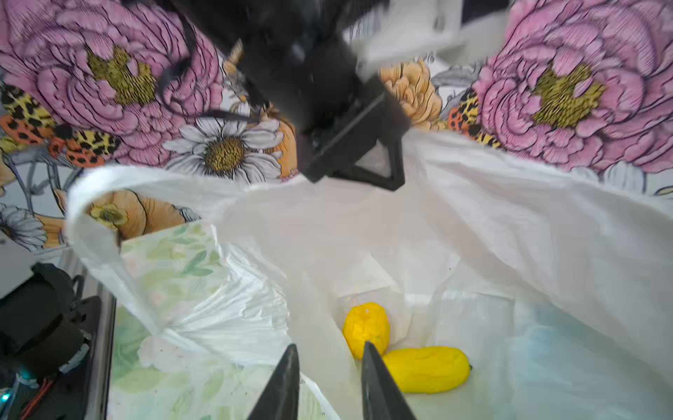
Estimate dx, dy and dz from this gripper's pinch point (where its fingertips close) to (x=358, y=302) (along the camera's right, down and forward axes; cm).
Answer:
(4.1, 6.6, 25.8)

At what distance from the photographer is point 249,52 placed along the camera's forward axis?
127mm

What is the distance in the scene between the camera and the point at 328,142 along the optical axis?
14.3cm

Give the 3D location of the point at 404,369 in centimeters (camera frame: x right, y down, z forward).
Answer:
(9.0, 16.9, 28.5)

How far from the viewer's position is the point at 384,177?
0.557 feet

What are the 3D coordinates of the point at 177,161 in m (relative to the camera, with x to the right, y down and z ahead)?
(-0.358, -0.127, 0.550)

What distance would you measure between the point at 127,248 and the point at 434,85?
78.8 cm

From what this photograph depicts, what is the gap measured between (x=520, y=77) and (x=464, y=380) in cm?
50.4

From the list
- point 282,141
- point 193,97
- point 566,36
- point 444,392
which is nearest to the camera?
point 444,392

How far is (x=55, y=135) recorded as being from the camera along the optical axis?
430mm

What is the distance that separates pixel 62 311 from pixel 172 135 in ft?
1.211

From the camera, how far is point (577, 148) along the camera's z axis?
1.339 ft

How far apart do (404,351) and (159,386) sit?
0.318 metres

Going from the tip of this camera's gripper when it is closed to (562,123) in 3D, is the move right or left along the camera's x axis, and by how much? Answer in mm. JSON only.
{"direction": "right", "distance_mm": 410}

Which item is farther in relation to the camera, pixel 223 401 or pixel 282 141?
pixel 282 141

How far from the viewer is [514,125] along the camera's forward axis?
47.3 centimetres

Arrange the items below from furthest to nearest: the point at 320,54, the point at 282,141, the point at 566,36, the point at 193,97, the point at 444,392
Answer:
1. the point at 282,141
2. the point at 193,97
3. the point at 566,36
4. the point at 444,392
5. the point at 320,54

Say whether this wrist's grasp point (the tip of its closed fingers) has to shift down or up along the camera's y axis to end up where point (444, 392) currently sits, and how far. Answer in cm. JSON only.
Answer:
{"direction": "down", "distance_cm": 14.6}

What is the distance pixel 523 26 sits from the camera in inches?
16.73

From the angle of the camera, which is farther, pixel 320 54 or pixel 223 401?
pixel 223 401

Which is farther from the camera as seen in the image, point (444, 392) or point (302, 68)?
point (444, 392)

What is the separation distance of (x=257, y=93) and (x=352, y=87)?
0.060 m

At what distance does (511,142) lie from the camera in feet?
1.596

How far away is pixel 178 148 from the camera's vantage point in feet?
1.773

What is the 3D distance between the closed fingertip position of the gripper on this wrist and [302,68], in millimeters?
137

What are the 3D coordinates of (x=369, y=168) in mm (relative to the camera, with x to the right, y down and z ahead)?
(28, -34, 169)

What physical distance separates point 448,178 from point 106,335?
0.500 metres
